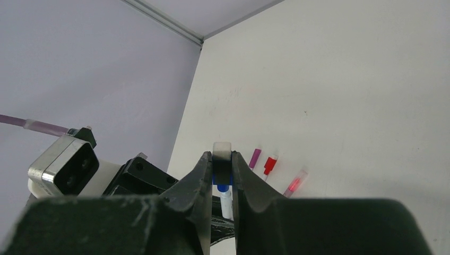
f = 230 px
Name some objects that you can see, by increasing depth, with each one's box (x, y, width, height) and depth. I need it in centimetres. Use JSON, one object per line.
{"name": "red marker", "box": [283, 169, 25, 29], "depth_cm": 39.1}
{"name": "red marker", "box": [263, 155, 15, 26], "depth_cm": 43.7}

